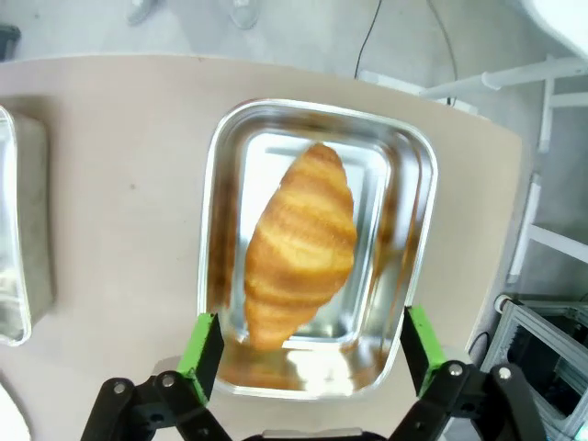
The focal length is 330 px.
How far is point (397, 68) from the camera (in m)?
1.028
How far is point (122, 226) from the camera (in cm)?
22.5
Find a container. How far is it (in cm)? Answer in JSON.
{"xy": [340, 356], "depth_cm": 24.7}
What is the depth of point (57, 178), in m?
0.211
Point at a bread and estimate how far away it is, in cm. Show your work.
Pixel: (299, 259)
Endpoints: (255, 229), (347, 275)
Size in pixels = √((347 - 255)² + (275 - 229)²) = 103 px
Actual size ≈ 6.4 cm
Depth = focal length × actual size / size in pixels = 330 × 6.4 / 103 = 20.5 cm
